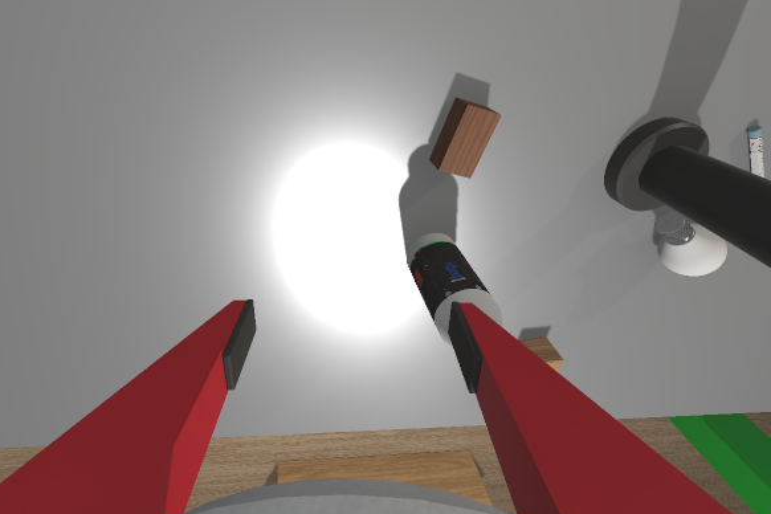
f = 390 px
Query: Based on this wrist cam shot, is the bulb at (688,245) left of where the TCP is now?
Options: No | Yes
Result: No
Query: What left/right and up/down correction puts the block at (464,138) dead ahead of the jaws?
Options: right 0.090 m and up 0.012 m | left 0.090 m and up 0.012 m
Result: right 0.090 m and up 0.012 m
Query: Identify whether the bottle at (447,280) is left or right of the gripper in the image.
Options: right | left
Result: right
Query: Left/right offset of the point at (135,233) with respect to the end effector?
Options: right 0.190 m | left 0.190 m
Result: left 0.190 m
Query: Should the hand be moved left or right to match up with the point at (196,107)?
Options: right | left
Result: left
